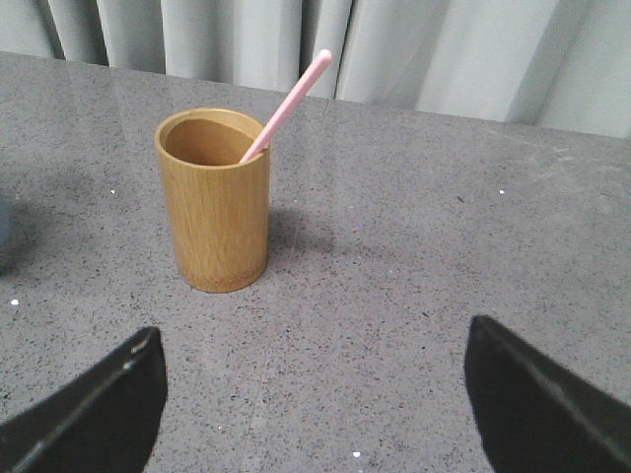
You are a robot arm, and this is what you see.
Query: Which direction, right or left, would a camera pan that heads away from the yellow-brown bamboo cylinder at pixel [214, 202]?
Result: right
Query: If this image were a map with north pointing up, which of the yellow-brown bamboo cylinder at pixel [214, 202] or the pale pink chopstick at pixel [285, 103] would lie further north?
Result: the pale pink chopstick
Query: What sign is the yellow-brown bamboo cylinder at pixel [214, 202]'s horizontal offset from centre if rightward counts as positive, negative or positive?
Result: negative
